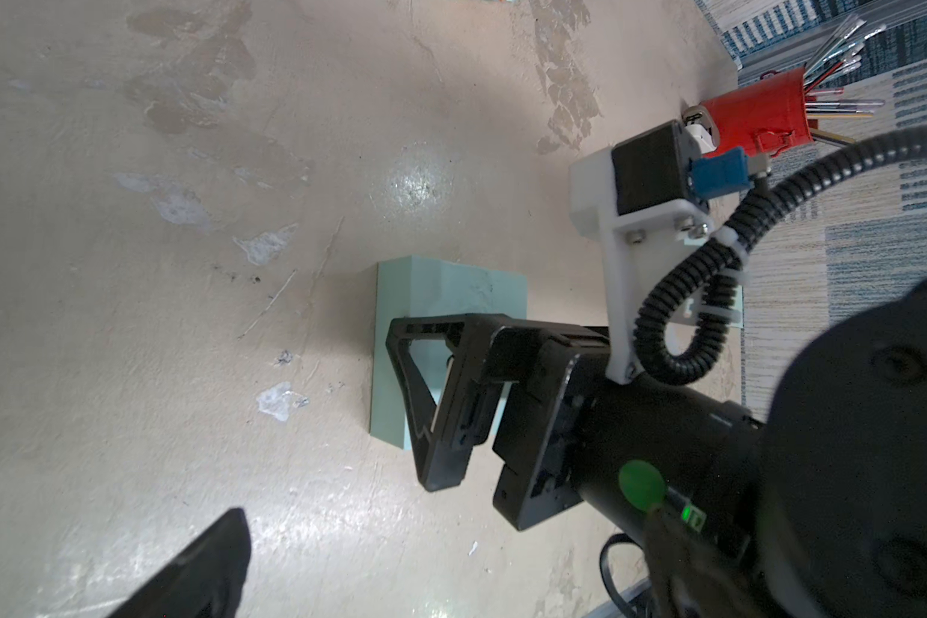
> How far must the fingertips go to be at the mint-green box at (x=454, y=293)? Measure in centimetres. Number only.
13.3
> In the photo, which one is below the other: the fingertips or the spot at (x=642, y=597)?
the spot at (x=642, y=597)
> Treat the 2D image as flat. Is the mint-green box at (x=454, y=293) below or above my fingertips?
above
